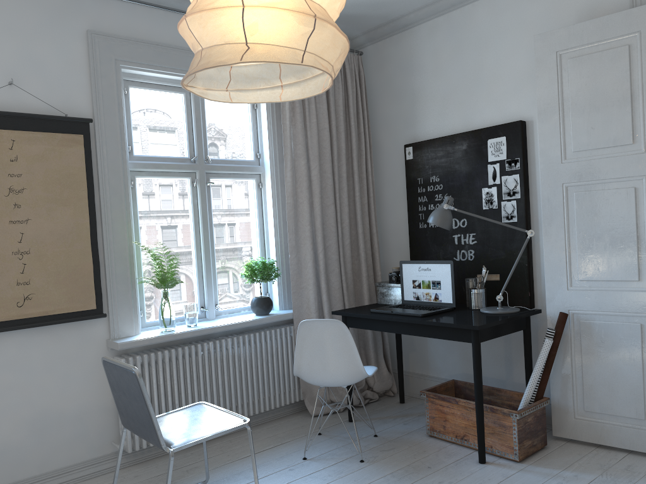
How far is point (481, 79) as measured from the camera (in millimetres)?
3678

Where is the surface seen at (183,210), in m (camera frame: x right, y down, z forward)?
(-0.93, -0.28, 3.71)

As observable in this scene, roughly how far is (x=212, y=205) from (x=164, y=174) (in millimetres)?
404

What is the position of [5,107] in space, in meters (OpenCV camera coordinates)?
(-1.66, -0.76, 2.93)

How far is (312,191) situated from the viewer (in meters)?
3.95

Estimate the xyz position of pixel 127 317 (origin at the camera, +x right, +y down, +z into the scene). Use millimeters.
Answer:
(-1157, 389, 3313)

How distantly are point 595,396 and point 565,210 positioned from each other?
105 cm

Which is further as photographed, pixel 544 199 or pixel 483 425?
pixel 544 199

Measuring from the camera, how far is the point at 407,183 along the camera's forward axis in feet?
13.6

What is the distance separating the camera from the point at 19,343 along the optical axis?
116 inches

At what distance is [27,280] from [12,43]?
1253mm

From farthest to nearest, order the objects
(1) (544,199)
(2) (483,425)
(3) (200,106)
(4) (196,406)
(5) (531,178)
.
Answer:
(3) (200,106)
(5) (531,178)
(1) (544,199)
(2) (483,425)
(4) (196,406)

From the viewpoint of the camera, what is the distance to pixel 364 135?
432cm

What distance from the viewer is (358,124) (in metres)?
4.30

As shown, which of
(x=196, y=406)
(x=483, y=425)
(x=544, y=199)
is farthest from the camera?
(x=544, y=199)

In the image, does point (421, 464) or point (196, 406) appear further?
point (421, 464)

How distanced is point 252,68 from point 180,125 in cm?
262

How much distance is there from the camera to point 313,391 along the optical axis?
3994 millimetres

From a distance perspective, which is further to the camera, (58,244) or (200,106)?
(200,106)

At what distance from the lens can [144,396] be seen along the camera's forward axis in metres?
2.26

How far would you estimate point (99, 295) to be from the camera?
10.5 ft

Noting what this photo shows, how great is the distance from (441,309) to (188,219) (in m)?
1.75

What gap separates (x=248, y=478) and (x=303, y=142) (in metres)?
2.19
